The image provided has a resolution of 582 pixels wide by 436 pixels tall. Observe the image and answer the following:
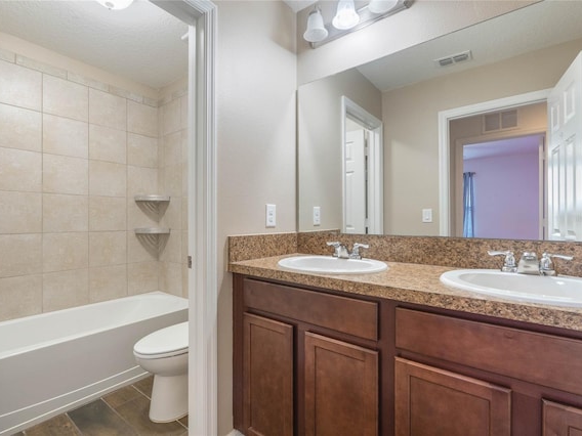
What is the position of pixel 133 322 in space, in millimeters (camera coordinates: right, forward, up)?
(-1094, 2116, -729)

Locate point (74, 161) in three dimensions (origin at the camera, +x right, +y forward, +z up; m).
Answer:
(-1.70, 2.37, 0.45)

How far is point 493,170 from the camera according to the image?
4.44 feet

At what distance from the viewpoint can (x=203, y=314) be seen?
1373 millimetres

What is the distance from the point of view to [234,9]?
4.98ft

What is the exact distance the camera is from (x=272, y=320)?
1.34m

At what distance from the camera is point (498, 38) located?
4.44 ft

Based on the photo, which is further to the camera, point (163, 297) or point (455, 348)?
point (163, 297)

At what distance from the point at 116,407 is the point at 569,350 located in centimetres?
213

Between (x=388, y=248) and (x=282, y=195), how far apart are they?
65 centimetres

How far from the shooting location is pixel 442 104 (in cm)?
152

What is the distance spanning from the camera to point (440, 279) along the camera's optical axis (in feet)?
3.61

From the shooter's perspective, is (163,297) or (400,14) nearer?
(400,14)

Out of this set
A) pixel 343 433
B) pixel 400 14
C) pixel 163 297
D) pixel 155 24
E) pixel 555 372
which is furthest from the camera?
pixel 163 297

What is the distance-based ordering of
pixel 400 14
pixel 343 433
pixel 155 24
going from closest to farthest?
pixel 343 433, pixel 400 14, pixel 155 24

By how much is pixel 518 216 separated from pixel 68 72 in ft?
10.0

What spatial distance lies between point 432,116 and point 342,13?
2.37 ft

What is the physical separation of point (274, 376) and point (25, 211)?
2102 mm

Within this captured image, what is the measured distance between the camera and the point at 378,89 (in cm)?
168

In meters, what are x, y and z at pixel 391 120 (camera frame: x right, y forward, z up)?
(0.54, 1.67, 0.52)

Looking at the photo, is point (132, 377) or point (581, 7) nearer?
point (581, 7)

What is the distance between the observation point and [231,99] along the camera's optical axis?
1500 mm

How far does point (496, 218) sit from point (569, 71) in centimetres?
60
